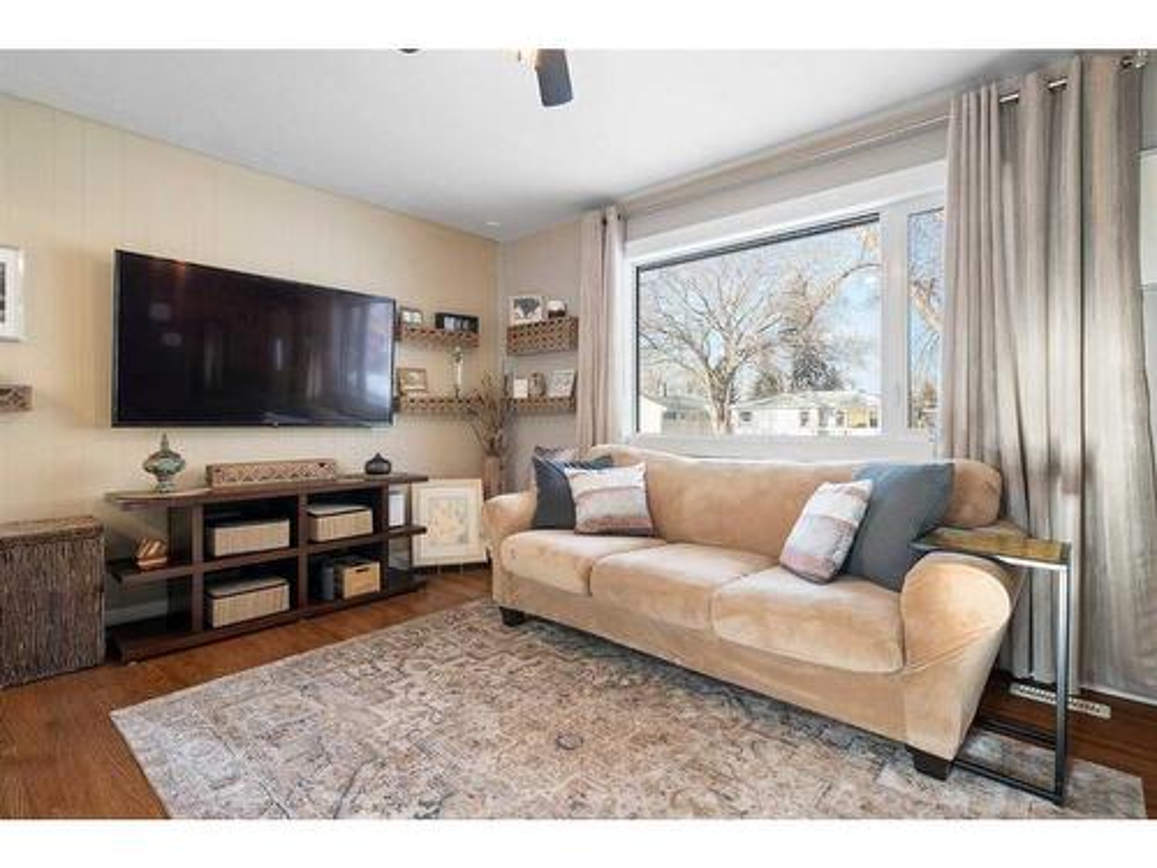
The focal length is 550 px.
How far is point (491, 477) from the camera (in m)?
4.094
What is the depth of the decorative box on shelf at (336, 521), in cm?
308.2
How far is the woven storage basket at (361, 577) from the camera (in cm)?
311.3
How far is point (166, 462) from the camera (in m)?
2.630
